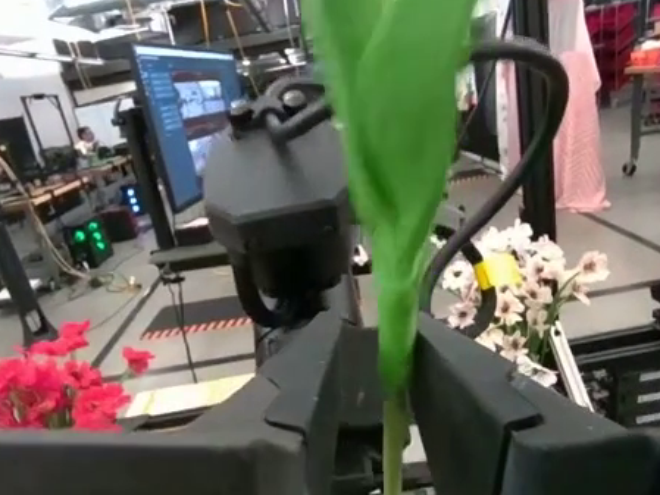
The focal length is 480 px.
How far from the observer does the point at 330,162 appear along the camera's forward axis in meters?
0.185

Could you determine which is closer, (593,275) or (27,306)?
(593,275)

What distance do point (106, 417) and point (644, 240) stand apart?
3887 millimetres

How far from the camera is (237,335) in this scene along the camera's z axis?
3013 millimetres

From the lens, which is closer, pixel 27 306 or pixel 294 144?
pixel 294 144

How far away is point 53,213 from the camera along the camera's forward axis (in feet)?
14.985

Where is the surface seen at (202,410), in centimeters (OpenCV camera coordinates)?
(-23.3, 29.7, 85.9)

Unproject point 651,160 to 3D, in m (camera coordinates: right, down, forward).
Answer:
(3.463, -0.933, 5.108)

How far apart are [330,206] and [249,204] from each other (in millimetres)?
29

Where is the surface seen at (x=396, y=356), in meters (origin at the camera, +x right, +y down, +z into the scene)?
(0.013, 0.022, 0.094)

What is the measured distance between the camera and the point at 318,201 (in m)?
0.170

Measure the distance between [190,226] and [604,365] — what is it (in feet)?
3.806

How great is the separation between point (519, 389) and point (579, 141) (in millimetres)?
4592

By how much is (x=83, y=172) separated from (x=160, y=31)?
177.8 cm

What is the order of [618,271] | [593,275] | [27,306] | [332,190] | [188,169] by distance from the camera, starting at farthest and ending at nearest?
[27,306]
[618,271]
[188,169]
[593,275]
[332,190]

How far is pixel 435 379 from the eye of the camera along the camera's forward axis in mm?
87

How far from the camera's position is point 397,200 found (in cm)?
8.1

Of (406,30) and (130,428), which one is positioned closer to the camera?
(406,30)

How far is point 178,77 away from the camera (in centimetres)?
134.9

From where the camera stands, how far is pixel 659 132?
5.154 metres

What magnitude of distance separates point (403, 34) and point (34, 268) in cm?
500.7

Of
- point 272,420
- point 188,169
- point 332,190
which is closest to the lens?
point 272,420

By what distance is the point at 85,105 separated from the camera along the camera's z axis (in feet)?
16.473
